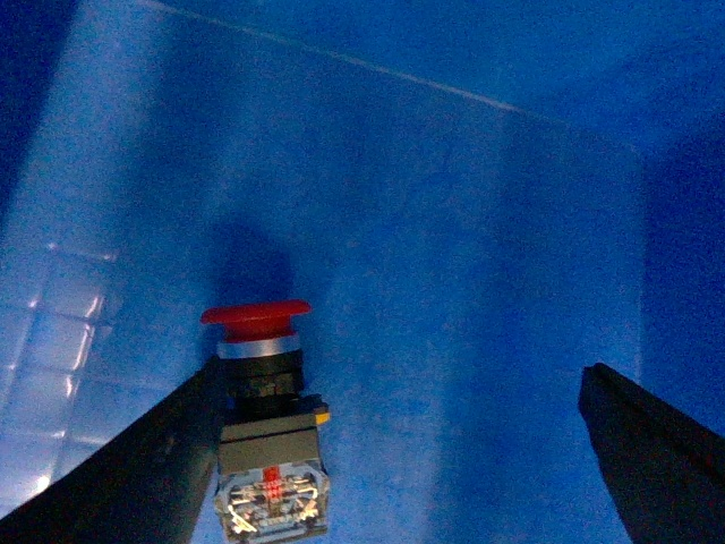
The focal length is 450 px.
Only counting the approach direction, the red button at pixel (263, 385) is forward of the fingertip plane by 4 centimeters.
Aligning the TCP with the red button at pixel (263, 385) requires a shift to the left.
